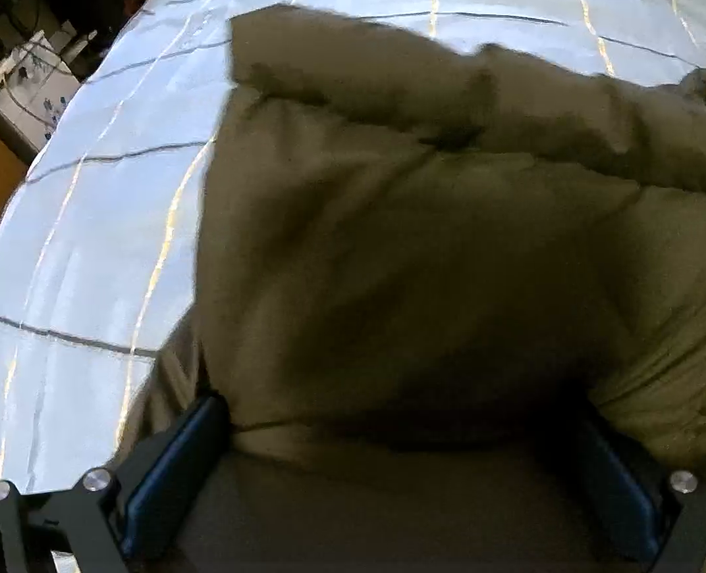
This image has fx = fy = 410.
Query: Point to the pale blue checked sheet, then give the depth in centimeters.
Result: (x=374, y=2), 32.8cm
